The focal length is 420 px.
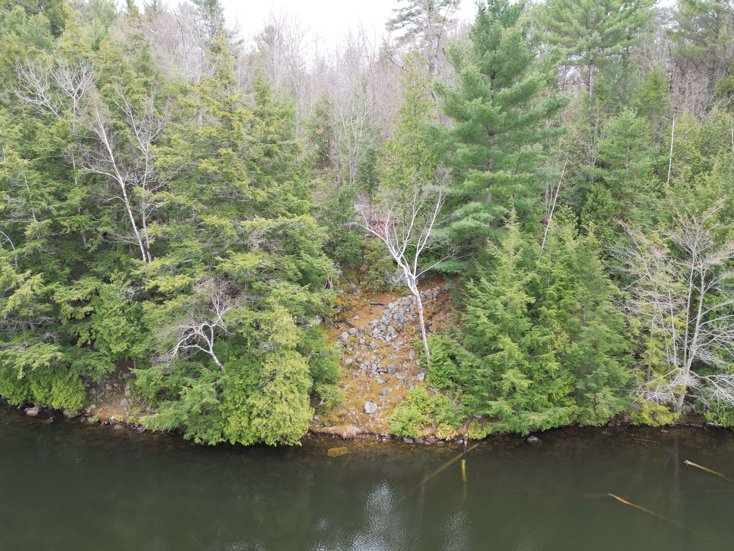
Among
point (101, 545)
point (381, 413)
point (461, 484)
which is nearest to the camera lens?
point (101, 545)

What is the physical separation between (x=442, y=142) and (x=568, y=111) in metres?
12.6

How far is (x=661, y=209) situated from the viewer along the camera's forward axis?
17577 mm

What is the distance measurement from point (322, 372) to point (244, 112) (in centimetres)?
963

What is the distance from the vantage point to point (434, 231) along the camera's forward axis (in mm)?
17336

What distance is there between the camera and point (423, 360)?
17548 mm

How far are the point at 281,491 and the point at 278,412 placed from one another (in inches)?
102

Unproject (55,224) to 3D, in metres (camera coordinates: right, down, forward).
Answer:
(-13.35, -2.18, 17.78)

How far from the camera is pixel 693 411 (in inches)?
677

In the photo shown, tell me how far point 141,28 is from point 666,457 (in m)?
28.2

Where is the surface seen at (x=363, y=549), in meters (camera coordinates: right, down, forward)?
(-0.10, 7.42, 11.45)

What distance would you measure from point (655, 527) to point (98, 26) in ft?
96.0

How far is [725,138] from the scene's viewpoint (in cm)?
2120

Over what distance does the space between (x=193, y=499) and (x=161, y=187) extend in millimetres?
12661

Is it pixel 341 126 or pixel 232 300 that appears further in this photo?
pixel 341 126

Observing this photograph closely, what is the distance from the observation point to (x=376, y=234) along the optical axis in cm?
1687

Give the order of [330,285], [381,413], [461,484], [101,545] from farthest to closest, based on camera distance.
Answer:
[330,285]
[381,413]
[461,484]
[101,545]

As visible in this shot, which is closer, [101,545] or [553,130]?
[101,545]

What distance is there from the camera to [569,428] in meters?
16.7

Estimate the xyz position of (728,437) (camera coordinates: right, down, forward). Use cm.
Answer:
(1370, 613, 1625)

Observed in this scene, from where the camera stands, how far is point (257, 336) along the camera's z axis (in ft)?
47.2

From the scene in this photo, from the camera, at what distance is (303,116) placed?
986 inches

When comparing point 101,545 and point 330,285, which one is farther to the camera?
point 330,285
